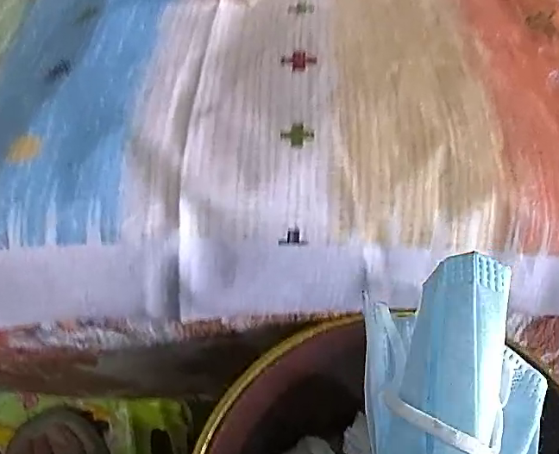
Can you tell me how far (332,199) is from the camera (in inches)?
10.12

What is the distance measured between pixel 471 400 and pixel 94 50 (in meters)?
0.291

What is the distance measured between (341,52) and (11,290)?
0.222 meters

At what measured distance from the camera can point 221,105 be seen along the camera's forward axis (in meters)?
0.278

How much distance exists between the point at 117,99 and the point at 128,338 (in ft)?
0.425

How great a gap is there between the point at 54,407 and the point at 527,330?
435mm

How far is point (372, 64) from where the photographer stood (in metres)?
0.301

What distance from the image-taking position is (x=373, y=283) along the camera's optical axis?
0.869 ft

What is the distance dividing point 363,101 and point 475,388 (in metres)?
0.202

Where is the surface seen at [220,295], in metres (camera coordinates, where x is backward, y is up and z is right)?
(-0.260, -0.032, -0.029)

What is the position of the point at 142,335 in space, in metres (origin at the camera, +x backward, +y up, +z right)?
(-0.281, -0.055, -0.076)

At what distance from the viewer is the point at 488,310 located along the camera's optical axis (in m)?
0.123

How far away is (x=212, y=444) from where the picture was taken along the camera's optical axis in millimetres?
249

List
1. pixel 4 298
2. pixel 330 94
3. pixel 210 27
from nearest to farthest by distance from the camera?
pixel 4 298 < pixel 330 94 < pixel 210 27

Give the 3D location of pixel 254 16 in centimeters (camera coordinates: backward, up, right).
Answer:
(-32.5, 13.6, -2.3)

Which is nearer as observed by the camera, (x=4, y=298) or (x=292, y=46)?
(x=4, y=298)

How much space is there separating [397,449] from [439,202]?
0.176 metres

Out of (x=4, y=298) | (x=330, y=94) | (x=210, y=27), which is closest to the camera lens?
(x=4, y=298)

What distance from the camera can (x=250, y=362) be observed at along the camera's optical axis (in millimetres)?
315

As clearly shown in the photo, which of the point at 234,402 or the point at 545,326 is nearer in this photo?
the point at 234,402

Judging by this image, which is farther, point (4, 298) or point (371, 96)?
point (371, 96)

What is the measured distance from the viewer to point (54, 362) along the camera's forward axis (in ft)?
1.000

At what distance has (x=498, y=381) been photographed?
0.369 feet
